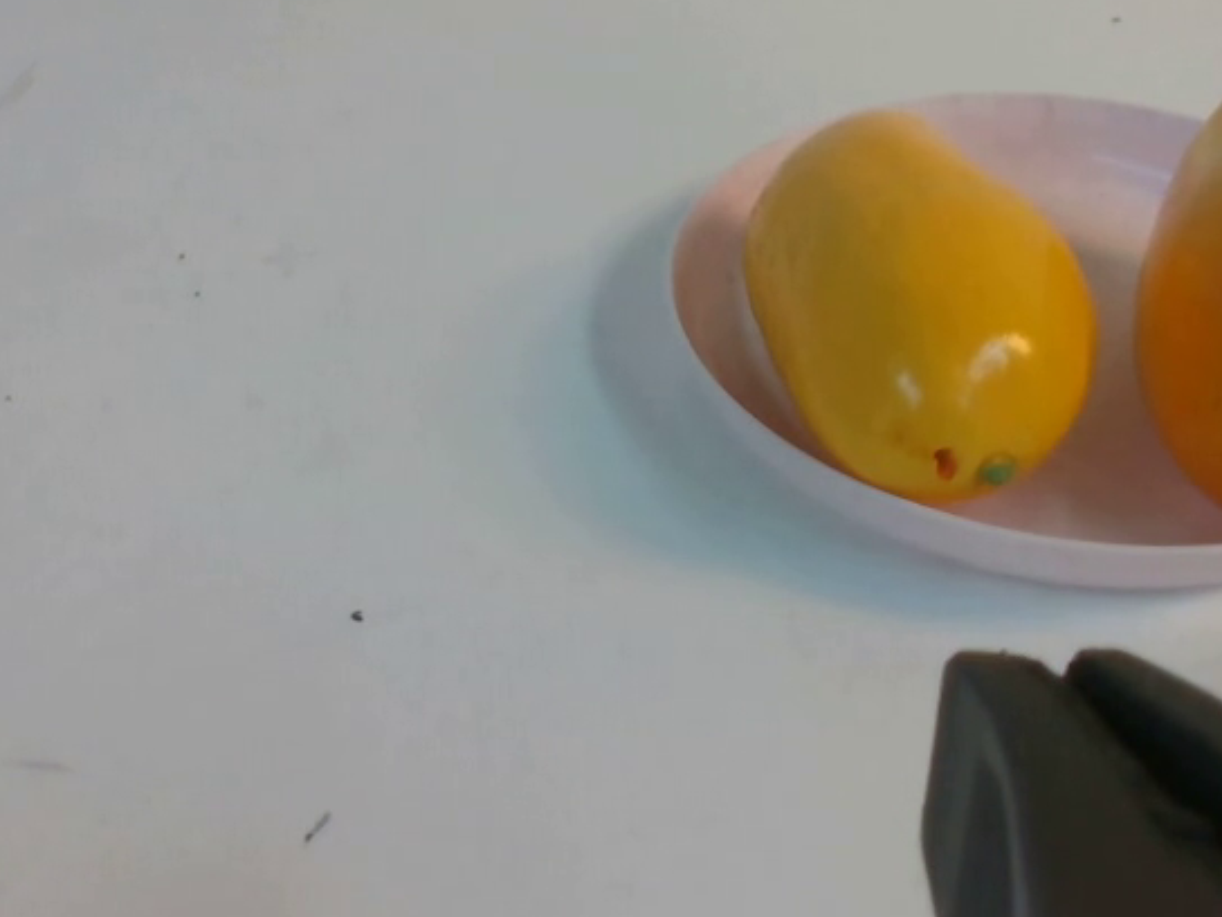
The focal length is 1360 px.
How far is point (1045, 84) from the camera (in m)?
0.445
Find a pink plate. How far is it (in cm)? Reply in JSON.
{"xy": [1070, 551], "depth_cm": 27.2}
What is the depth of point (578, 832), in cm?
24.4
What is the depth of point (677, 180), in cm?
41.0
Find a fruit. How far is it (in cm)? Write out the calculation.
Location: (917, 329)
Endpoints: (795, 407), (1037, 209)
Size in pixels = sqrt((1037 - 795)^2 + (407 - 209)^2) = 313 px
True size ≈ 6.5 cm
Depth = focal length * true size / size in pixels = 1360 * 6.5 / 313 = 28.2 cm
